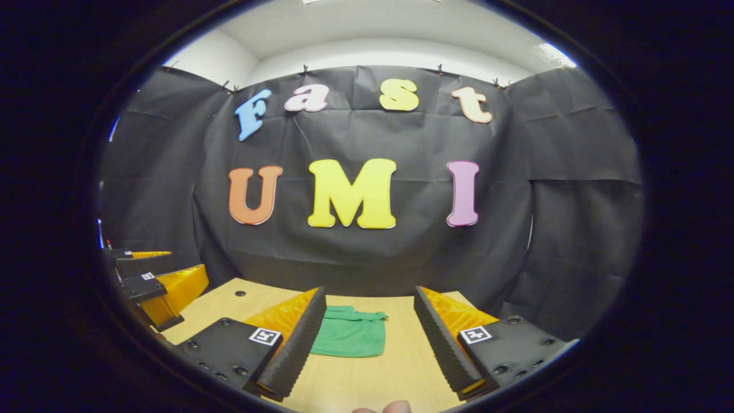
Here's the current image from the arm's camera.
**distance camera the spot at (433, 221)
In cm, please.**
70.5

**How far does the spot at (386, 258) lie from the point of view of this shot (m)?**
0.716

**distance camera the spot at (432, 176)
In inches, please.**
28.2

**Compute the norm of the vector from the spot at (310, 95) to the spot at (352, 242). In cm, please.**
87.3

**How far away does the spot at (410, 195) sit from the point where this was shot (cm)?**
71.9

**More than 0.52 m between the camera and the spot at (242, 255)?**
yes

